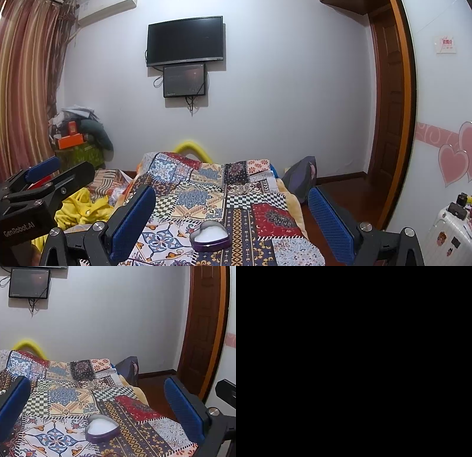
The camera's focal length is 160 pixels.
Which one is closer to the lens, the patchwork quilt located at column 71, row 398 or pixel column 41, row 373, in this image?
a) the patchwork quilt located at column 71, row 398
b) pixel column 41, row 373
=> a
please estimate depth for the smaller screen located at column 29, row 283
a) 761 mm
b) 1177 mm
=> b
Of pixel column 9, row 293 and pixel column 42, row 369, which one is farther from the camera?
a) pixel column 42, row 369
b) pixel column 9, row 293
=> b
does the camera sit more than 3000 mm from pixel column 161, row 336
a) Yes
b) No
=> b
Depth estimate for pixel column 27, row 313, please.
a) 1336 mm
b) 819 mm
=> a
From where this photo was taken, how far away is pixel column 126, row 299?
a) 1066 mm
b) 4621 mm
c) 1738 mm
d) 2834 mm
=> c
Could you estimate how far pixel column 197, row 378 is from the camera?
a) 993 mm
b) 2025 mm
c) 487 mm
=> b
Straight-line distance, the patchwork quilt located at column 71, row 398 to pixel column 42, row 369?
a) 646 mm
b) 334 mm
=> b
